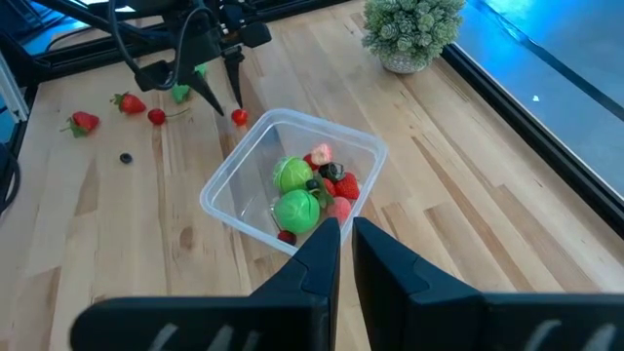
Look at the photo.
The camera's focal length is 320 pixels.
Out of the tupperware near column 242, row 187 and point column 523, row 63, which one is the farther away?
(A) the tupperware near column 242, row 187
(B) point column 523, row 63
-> (B) point column 523, row 63
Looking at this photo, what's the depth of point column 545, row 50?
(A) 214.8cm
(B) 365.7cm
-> (A) 214.8cm
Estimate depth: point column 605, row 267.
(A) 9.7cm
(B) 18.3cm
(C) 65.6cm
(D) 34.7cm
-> (D) 34.7cm
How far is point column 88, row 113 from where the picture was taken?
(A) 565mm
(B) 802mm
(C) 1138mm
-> (A) 565mm
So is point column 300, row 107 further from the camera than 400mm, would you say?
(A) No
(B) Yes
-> (B) Yes
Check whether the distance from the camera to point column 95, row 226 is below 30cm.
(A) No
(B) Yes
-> (A) No
